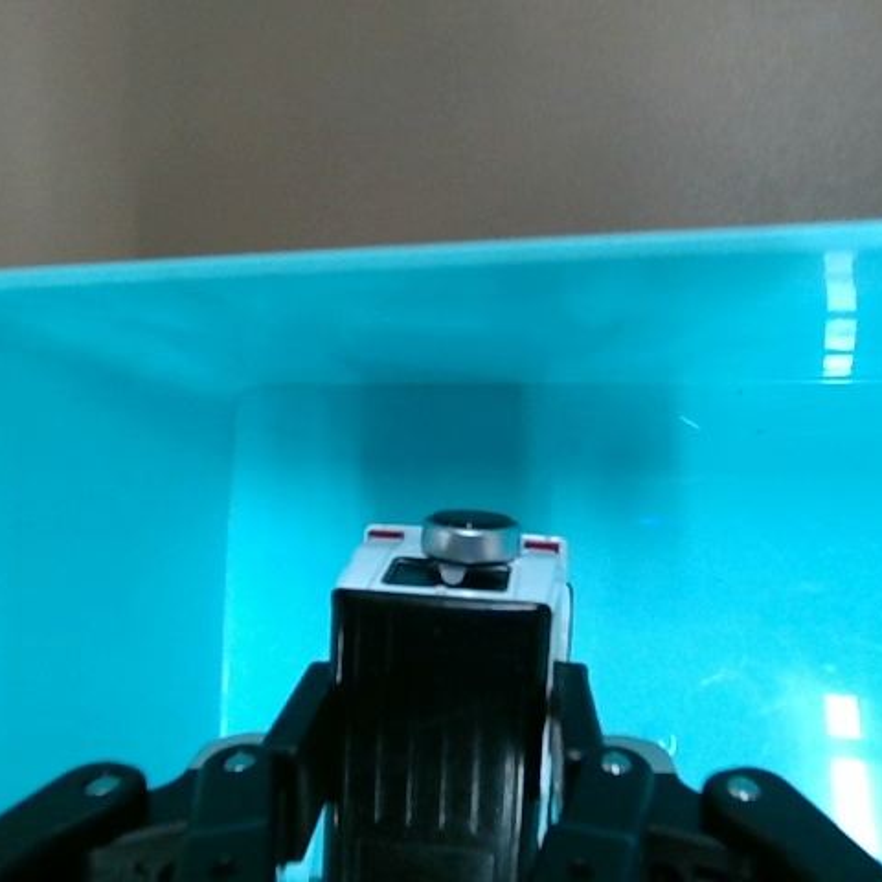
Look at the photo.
From the camera's viewpoint, the closer of the turquoise bin @ [796, 440] and the small round knob @ [458, 537] is the small round knob.
In real life, the small round knob @ [458, 537] is about 21 mm long.
